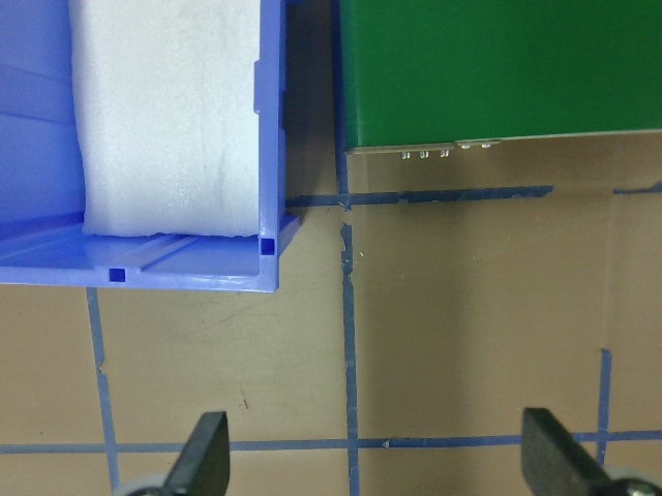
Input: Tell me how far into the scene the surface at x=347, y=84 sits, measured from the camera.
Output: 34.7cm
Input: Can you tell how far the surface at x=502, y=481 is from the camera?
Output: 47.3cm
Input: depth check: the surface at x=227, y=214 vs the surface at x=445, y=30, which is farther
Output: the surface at x=227, y=214
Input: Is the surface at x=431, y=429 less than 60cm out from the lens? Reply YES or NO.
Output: YES
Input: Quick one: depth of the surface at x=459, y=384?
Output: 45.6cm
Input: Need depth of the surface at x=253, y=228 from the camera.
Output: 40.2cm
